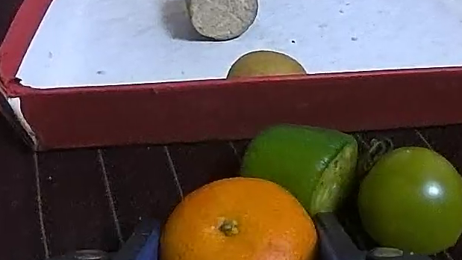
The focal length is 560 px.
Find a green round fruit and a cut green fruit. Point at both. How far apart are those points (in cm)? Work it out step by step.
Green round fruit: at (413, 199), depth ~ 15.1 cm
Cut green fruit: at (301, 168), depth ~ 16.0 cm
Difference in the image plane ~ 3.2 cm
Depth difference = 16.0 - 15.1 = 0.9 cm
Distance = sqrt(difference in the image plane**2 + depth difference**2) = sqrt(3.2**2 + 0.9**2) = 3.3 cm
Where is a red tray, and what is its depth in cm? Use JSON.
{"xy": [363, 98], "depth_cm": 19.5}
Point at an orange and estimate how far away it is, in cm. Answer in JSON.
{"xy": [237, 255], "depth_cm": 12.4}
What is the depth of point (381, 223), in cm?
15.5
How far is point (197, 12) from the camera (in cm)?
25.4
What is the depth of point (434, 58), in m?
0.25
